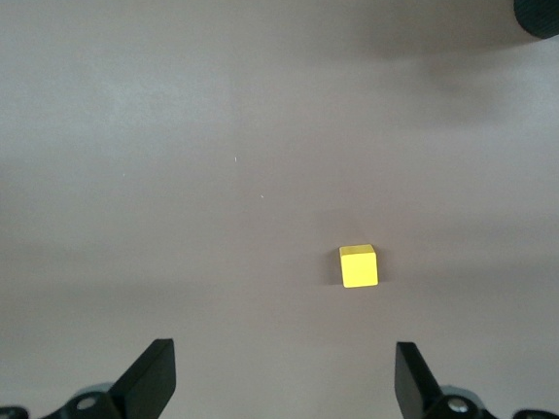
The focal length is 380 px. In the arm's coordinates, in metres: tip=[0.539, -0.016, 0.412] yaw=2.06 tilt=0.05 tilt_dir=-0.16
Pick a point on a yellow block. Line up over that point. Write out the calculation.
Yellow block: pixel (360, 268)
Where the gripper would land: (311, 211)
Error right in the image: about 0.070 m
Error up in the image: about -0.078 m
Image right, in the arm's axes = (cos(yaw), sin(yaw)) = (cos(2.06), sin(2.06)) = (-0.470, 0.883)
Image up, in the arm's axes = (-sin(yaw), cos(yaw)) = (-0.883, -0.470)
Move = error right * image right + error up * image up = 0.070 * (-0.470, 0.883) + (-0.078) * (-0.883, -0.470) = (0.036, 0.098) m
Target = tip + move = (0.539, -0.016) + (0.036, 0.098) = (0.575, 0.082) m
Distance to move = sqrt(0.036^2 + 0.098^2) = 0.104 m
Lined up before moving (within 0.02 m)? 0.104 >= 0.02, so no
